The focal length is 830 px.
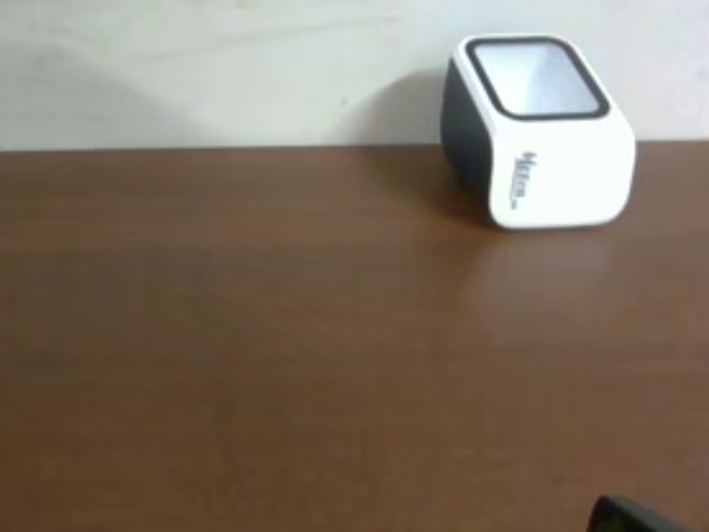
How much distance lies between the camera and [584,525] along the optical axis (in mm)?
337

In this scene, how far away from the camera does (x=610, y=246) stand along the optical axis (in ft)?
1.764

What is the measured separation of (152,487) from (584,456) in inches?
7.08

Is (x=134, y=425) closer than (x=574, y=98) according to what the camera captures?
Yes

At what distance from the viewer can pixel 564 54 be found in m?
0.583

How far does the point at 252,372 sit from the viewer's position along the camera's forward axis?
39.2 cm

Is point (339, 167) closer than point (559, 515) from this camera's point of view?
No

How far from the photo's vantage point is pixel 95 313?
0.419 meters

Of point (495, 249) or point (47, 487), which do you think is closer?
point (47, 487)

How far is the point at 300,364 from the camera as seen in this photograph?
403 millimetres

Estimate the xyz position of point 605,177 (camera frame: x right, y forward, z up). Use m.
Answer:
(0.146, 0.540, 0.053)

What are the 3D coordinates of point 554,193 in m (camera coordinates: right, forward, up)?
(0.117, 0.536, 0.044)

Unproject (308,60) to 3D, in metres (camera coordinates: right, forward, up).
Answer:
(-0.034, 0.605, 0.149)

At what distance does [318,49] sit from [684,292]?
28.3 cm

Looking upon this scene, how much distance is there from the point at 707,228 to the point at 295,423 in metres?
0.329

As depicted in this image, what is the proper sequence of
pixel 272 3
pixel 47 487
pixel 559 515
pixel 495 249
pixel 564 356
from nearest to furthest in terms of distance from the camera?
pixel 47 487, pixel 559 515, pixel 564 356, pixel 495 249, pixel 272 3

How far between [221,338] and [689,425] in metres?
0.212

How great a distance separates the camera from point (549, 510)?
34.2cm

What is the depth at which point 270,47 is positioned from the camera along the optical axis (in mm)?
594

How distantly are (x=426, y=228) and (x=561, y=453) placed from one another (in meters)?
0.197

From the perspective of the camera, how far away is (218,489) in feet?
1.065

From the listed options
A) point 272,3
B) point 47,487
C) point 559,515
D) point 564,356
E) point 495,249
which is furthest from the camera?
point 272,3

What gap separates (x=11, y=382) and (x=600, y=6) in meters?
0.486
